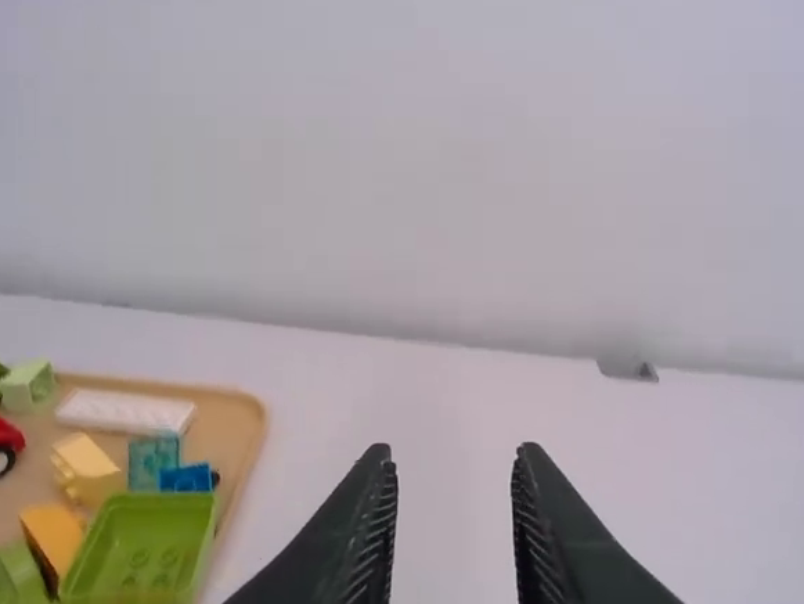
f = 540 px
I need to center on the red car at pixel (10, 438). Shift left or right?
left
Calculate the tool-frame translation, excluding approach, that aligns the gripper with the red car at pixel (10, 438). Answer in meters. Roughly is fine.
0.31 to the left and 0.19 down
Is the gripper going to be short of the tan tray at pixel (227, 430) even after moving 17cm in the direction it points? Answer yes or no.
Yes
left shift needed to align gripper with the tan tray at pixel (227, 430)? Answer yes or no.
Yes
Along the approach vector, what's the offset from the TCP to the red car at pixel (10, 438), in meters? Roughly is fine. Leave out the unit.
0.22
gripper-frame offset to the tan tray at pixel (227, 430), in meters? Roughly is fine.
0.18 to the left, 0.23 down and 0.27 forward
